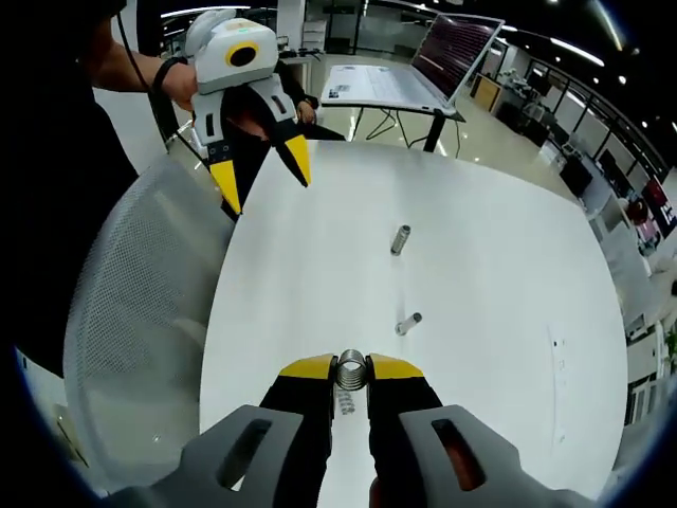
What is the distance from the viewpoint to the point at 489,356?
0.841 feet

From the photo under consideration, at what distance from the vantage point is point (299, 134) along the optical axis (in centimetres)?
18.2

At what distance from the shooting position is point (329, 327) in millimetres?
268

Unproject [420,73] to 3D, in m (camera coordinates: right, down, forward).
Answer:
(0.193, -0.488, 0.416)

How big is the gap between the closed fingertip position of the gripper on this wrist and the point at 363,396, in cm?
14.2

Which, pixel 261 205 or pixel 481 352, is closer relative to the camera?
pixel 481 352

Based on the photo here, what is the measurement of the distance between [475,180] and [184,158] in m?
2.44

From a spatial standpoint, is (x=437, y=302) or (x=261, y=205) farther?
(x=261, y=205)

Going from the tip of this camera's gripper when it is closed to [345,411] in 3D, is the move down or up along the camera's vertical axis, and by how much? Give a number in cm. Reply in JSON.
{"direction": "down", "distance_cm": 11.1}

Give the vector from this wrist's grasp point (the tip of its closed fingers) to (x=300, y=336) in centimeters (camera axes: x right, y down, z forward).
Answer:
(-6.0, 3.2, 13.3)

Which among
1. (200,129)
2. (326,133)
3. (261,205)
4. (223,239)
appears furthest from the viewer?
(326,133)

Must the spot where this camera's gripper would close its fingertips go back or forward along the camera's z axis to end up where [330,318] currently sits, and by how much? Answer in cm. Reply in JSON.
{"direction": "forward", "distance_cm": 14.9}

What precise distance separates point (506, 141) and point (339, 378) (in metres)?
4.08

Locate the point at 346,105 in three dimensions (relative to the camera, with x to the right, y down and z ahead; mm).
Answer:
(-1, -281, 341)

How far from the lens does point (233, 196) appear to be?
0.530ft

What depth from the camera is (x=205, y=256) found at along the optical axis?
28.9 cm

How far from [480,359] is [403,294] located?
0.15m

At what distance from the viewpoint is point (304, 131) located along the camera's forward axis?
875mm

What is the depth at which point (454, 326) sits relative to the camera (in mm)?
278

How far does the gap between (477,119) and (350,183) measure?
13.335ft

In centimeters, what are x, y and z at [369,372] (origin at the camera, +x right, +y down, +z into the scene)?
(1.1, 5.4, 9.7)

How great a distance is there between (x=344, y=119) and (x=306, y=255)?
7.707 ft

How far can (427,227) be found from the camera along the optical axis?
0.36m

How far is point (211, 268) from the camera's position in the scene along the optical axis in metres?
0.30

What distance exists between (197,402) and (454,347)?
0.37 meters

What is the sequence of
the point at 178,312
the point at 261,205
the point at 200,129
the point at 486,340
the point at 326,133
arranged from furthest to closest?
the point at 326,133 > the point at 261,205 > the point at 486,340 > the point at 178,312 > the point at 200,129

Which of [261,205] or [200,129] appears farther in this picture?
[261,205]
